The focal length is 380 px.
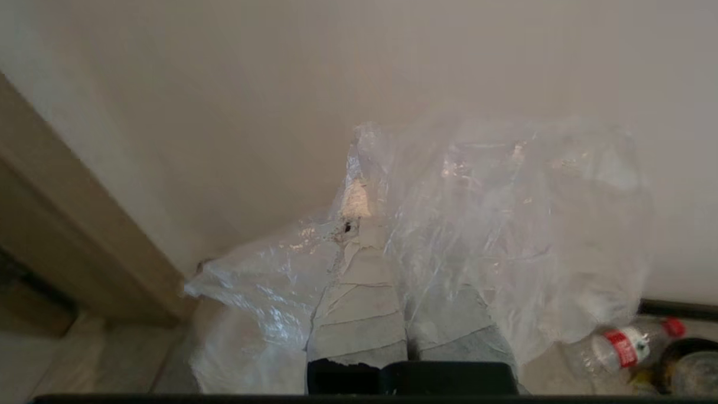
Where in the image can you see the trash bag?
[507, 224]

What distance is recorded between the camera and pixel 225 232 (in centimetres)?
79.0

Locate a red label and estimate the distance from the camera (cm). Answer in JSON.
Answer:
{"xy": [626, 346], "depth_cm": 66.6}

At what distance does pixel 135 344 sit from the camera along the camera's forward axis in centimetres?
80.3

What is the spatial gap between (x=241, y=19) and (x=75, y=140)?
33.0 cm

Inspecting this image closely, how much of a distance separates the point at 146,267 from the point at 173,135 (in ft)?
0.879

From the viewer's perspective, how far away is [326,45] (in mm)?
433

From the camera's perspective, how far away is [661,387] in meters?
0.629

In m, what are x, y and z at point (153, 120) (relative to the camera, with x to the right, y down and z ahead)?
(-0.311, -0.124, 0.571)

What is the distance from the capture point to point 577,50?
0.394 m

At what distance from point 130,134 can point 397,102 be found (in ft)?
1.429

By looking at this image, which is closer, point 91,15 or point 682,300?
point 91,15

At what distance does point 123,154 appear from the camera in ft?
2.113

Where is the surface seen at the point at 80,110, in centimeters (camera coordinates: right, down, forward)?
(-41.3, -13.7, 55.6)

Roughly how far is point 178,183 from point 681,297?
978 mm

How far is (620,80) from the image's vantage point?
1.348ft

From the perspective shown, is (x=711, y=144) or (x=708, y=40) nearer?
(x=708, y=40)

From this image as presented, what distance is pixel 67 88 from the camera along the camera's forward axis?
21.17 inches
